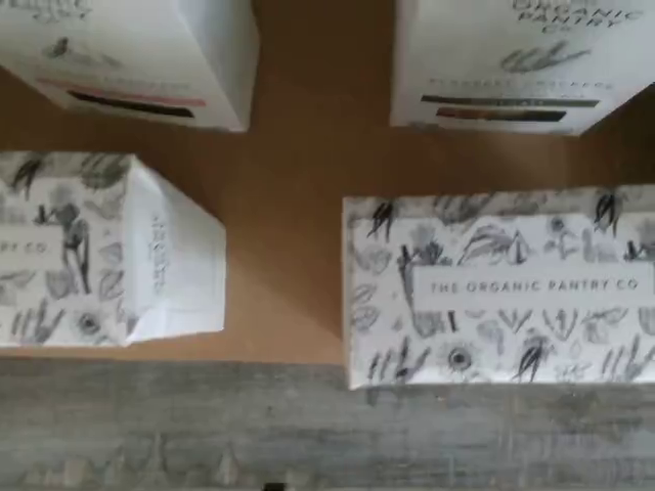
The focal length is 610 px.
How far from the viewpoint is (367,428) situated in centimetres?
44.9

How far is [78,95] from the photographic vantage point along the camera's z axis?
0.35m

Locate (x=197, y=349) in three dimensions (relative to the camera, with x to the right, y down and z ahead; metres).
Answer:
(-0.087, 0.058, 0.385)

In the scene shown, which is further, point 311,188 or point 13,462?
point 13,462

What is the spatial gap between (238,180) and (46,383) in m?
0.21

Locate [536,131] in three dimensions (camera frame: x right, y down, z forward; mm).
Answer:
(125, -78, 388)

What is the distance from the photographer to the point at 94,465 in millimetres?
443

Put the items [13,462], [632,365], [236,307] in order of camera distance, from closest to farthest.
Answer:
1. [632,365]
2. [236,307]
3. [13,462]

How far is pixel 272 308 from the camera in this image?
15.23 inches

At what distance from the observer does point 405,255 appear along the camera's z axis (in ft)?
0.66

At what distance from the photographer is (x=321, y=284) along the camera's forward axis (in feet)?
1.27

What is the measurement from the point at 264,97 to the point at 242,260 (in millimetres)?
105

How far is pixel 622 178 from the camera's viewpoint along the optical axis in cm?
39.2

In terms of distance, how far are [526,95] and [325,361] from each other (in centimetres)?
19.4

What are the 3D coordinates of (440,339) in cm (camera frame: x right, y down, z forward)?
(3.4, 2.7, 20.0)

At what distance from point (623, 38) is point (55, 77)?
0.27 metres

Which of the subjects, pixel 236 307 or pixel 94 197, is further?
pixel 236 307

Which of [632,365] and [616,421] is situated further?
[616,421]

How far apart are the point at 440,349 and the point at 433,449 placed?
273 millimetres

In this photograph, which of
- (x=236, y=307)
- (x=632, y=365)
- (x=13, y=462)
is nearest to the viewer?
(x=632, y=365)

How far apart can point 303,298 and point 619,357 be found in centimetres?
21.9

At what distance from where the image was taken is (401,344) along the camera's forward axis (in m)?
0.20

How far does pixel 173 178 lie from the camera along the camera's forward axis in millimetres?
391
